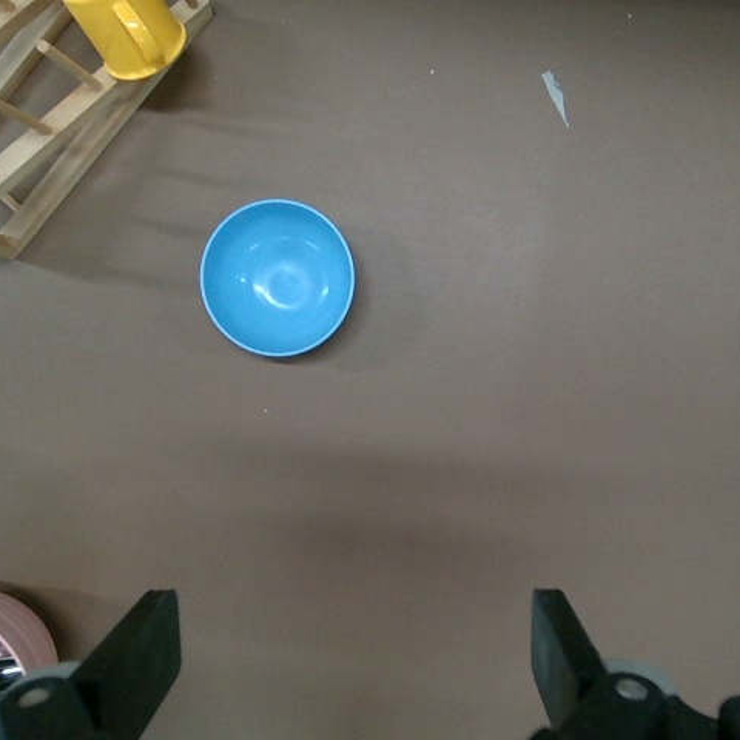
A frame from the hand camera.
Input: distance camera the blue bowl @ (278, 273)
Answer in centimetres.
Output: Estimated at 55.5 cm.
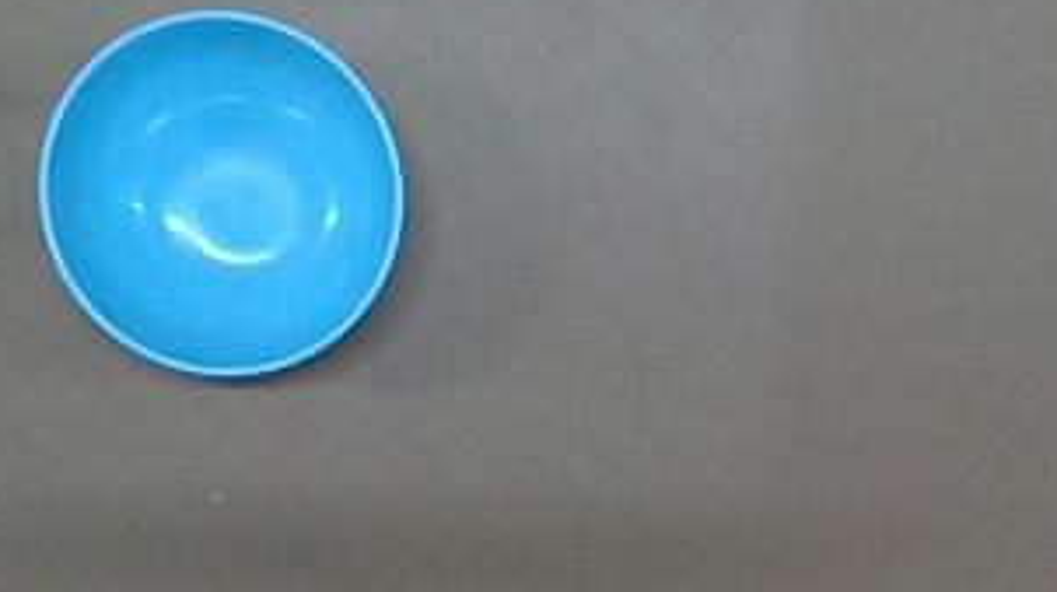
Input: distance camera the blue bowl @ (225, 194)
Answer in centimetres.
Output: Estimated at 54.6 cm.
